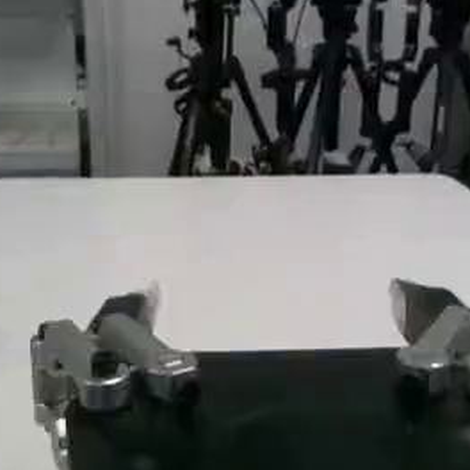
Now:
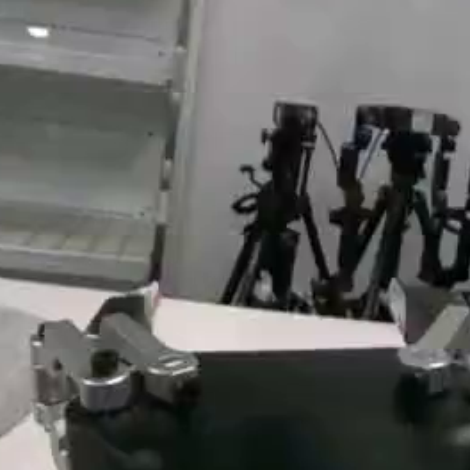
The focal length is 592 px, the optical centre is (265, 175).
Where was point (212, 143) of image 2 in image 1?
[136, 19]
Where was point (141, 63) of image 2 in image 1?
out of view
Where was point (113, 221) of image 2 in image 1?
[41, 113]
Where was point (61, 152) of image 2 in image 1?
out of view
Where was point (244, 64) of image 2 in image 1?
out of view
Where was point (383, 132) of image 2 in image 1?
out of view
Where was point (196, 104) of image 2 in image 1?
out of view
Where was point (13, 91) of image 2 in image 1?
out of view
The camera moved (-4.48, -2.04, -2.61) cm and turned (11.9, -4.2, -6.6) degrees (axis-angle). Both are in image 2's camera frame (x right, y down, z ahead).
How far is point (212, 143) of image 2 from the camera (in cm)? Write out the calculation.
In image 1: (136, 19)
Lens distortion: small
Corrected for the turn = (136, 19) rotated by (-11.9, 4.2, 6.6) degrees = (195, 136)
Parallax in x = 195 - 212 = -17 px
Pixels from centre = 195 - 265 = -70 px
Depth = (focal length · move right - pixels from centre · move ahead) / parallax = (592 · (-4.48) - (-70) · (-2.61)) / (-17) = (-2652.16 - 182.7) / (-17) = -2834.86 / (-17) = 166.8 cm
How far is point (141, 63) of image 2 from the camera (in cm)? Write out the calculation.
In image 1: out of view, so can't triangulate
Depth by eye ≈ 109.6 cm
